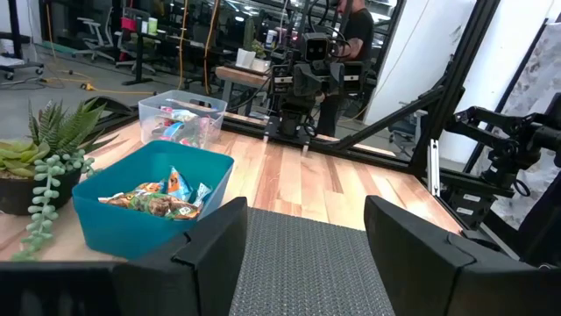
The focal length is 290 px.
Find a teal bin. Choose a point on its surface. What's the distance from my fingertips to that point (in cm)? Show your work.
Where the fingertips would meet: at (308, 210), depth ≈ 11.0 cm
Teal bin: at (125, 232), depth ≈ 27.7 cm
Ahead = object depth - fingertip depth = 27.7 - 11.0 = 16.7 cm
Right of the fingertips ≈ -16.4 cm
Down from the fingertips ≈ 5.1 cm
Total distance = sqrt(ahead^2 + right^2 + down^2) = sqrt(16.7^2 + (-16.4)^2 + 5.1^2) = 24.0 cm
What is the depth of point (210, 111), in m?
0.71
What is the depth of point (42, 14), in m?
4.03
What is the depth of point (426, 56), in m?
3.89
